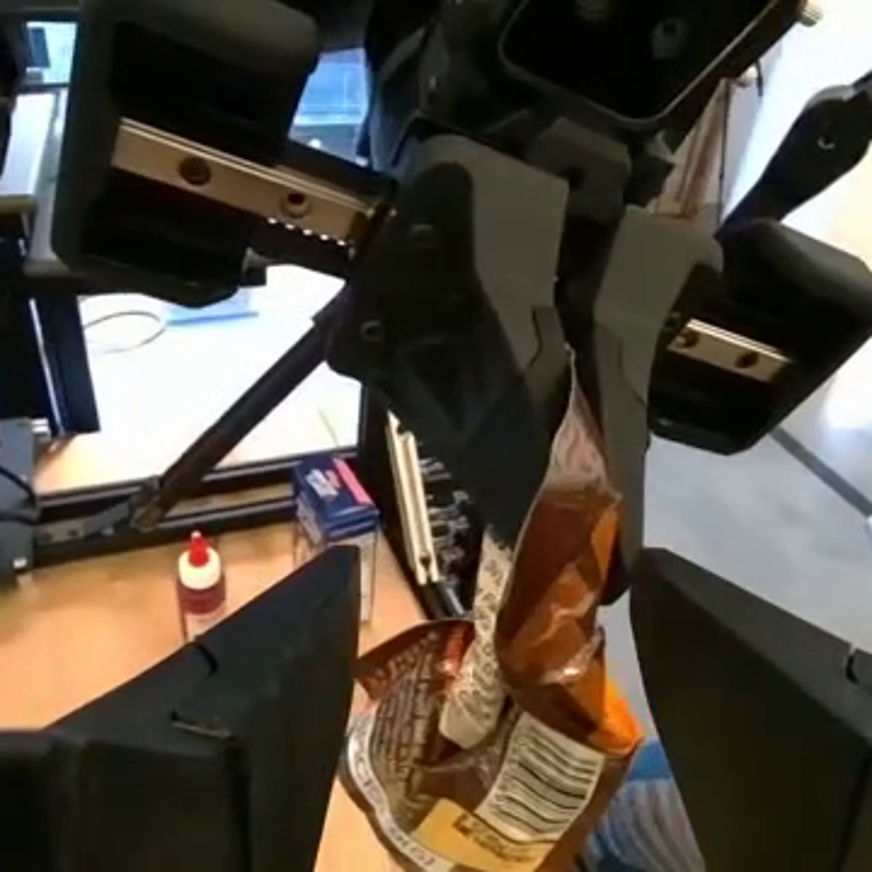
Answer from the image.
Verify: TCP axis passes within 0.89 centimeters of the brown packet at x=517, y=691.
No

